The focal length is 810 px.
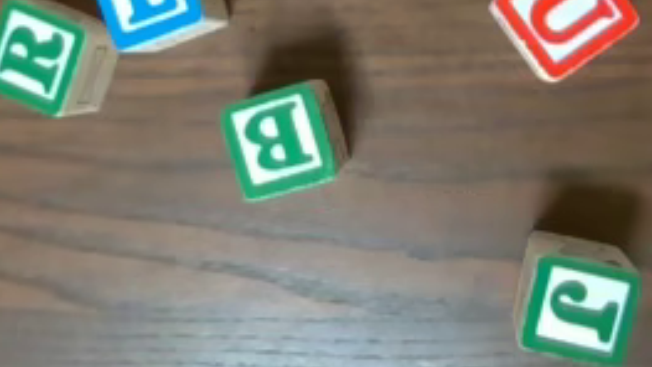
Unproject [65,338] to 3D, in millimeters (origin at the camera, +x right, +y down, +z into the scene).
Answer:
(-96, 57, 298)

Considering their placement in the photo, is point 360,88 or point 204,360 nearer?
point 360,88

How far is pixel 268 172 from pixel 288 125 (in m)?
0.016

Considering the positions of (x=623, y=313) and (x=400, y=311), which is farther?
(x=400, y=311)

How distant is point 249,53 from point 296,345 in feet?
0.338

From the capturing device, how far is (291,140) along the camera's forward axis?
242 millimetres

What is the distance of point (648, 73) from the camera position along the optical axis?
0.252m

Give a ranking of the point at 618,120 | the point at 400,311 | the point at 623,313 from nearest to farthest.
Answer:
the point at 623,313 → the point at 618,120 → the point at 400,311

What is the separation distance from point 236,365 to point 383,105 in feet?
0.349

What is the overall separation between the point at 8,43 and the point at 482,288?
173 millimetres

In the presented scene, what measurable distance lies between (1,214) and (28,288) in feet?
0.096

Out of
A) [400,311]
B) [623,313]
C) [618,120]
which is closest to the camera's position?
[623,313]

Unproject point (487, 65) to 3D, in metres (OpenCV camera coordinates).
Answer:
(0.052, -0.038, 0.259)

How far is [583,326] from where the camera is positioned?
23.7 centimetres

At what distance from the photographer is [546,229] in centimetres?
26.4

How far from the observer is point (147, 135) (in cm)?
28.1

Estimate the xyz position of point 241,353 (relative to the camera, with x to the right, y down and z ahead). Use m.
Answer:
(-0.030, 0.060, 0.288)

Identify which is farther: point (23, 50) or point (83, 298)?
point (83, 298)

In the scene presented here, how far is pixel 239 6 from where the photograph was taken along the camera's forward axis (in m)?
0.269

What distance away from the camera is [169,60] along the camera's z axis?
0.275 metres

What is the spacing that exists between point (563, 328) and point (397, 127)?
8.2cm

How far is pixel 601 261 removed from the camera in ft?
0.781

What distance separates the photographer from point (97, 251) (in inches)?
11.45
